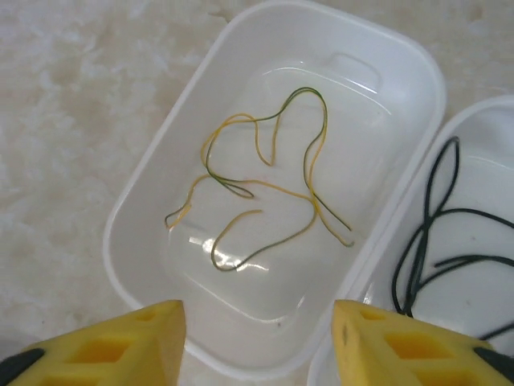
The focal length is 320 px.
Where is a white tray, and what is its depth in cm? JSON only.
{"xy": [259, 319], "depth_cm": 25.1}
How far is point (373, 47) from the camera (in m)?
0.22
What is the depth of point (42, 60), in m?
0.34
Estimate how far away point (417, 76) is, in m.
0.21
